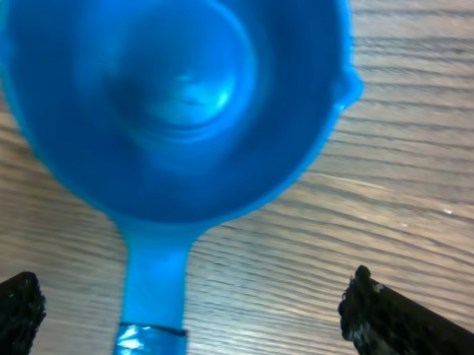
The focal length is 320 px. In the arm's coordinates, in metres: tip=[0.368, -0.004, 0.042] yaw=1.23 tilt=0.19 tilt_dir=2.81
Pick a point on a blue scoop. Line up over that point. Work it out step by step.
Blue scoop: pixel (177, 97)
Going straight down, the gripper lands at: (196, 283)
Gap right in the picture ≈ -0.009 m
Gap up in the picture ≈ 0.055 m
Picture right, in the arm's axes = (cos(yaw), sin(yaw)) = (cos(1.23), sin(1.23)) = (0.334, 0.942)
Picture up, in the arm's axes = (-sin(yaw), cos(yaw)) = (-0.942, 0.334)
Move = gap right * picture right + gap up * picture up = -0.009 * (0.334, 0.942) + 0.055 * (-0.942, 0.334) = (-0.055, 0.010) m
Goal = tip + move = (0.368, -0.004) + (-0.055, 0.010) = (0.313, 0.006) m
Length of the move = sqrt((-0.055)^2 + 0.010^2) = 0.056 m
Lined up already (within 0.02 m)? 0.056 >= 0.02, so no
